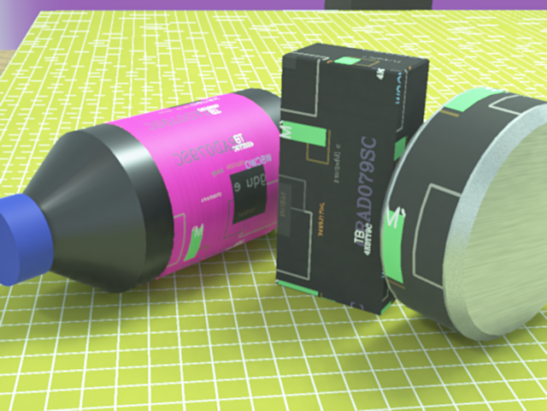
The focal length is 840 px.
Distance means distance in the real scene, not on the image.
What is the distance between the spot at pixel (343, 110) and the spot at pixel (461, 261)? Approximately 6.9 centimeters
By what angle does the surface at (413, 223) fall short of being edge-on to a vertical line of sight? Approximately 13 degrees
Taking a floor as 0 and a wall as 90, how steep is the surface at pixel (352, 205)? Approximately 90 degrees
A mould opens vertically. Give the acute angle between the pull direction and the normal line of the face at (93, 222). Approximately 74 degrees
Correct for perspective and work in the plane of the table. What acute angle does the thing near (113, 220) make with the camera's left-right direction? Approximately 46 degrees
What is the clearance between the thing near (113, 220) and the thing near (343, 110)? Approximately 0.9 centimeters
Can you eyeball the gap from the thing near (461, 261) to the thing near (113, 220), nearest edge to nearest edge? Approximately 6.4 centimeters
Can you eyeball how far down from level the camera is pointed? Approximately 23 degrees
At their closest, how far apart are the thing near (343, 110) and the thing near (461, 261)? Approximately 0.6 centimeters
